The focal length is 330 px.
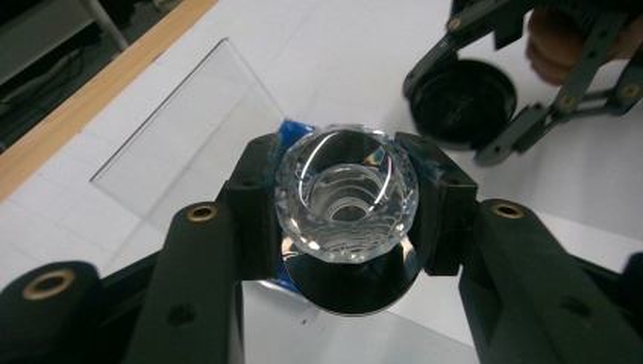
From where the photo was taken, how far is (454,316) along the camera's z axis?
0.201 m

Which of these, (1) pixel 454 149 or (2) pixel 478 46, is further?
(2) pixel 478 46

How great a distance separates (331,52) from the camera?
0.366m

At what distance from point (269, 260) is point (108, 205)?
26.4cm

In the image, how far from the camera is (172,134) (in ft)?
0.718

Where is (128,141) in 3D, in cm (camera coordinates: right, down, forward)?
(-11.5, -2.4, 19.5)

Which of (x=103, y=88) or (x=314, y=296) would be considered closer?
(x=314, y=296)

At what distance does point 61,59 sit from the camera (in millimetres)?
1648

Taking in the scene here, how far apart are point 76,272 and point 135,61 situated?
0.469 m

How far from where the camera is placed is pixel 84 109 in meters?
0.397

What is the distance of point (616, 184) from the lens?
234 millimetres

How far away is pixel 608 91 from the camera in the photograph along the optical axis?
0.494 feet

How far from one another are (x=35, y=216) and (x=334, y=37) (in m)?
0.347

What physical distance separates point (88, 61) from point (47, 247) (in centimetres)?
185.9

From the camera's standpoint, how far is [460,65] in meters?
0.182

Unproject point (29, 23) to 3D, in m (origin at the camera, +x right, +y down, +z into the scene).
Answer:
(-1.146, -0.624, 1.285)

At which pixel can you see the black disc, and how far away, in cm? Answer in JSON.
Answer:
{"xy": [349, 291], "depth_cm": 10.3}

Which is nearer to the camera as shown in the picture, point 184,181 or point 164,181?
point 164,181
